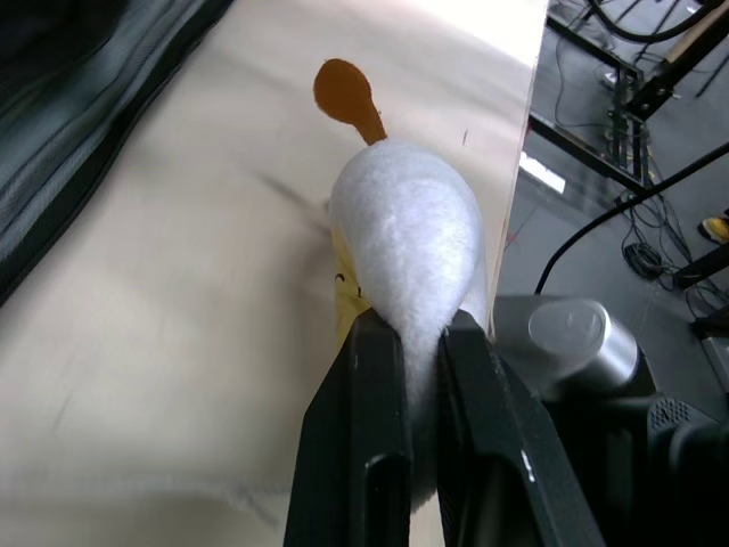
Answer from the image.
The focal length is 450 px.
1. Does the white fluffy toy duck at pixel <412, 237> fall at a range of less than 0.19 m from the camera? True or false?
True.
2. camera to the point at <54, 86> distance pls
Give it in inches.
About 6 in.
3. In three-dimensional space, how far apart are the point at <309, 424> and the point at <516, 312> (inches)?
About 14 in.
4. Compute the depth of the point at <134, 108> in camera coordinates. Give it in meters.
About 0.15 m.
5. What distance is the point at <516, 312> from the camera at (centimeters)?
About 39 cm.
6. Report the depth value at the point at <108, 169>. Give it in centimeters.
About 14 cm.
